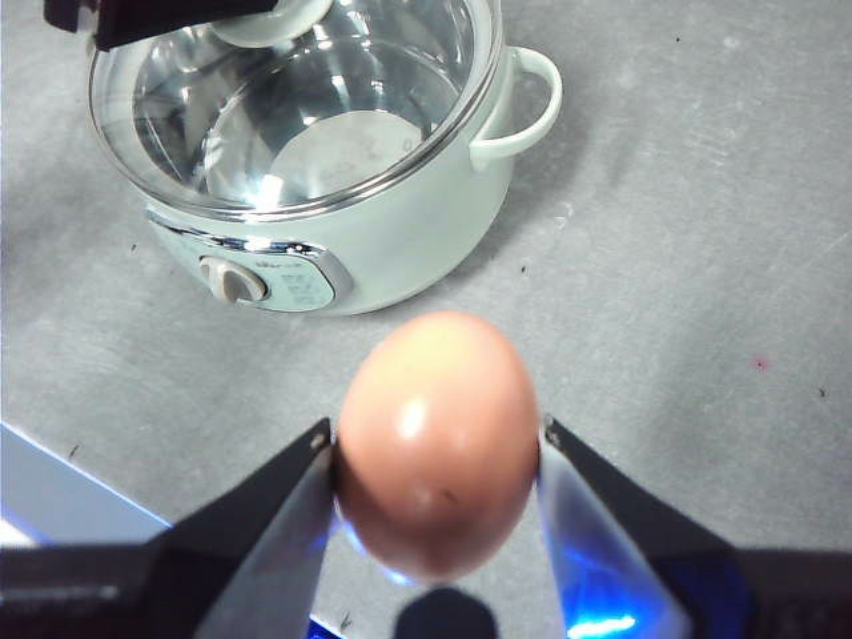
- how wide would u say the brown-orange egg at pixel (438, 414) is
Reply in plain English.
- The real-world width of the brown-orange egg at pixel (438, 414) is close to 3.9 centimetres.
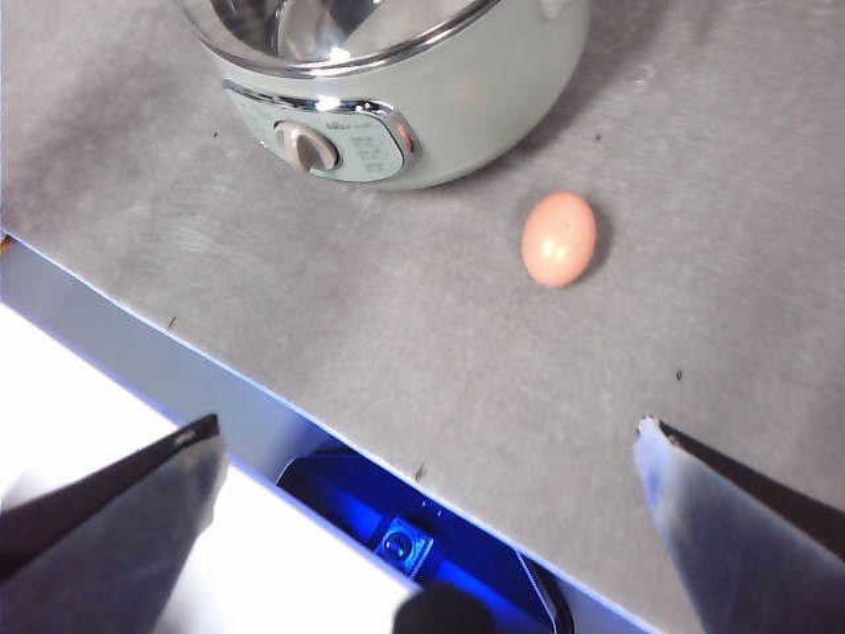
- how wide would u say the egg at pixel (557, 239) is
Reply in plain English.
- The real-world width of the egg at pixel (557, 239) is close to 4.3 centimetres.
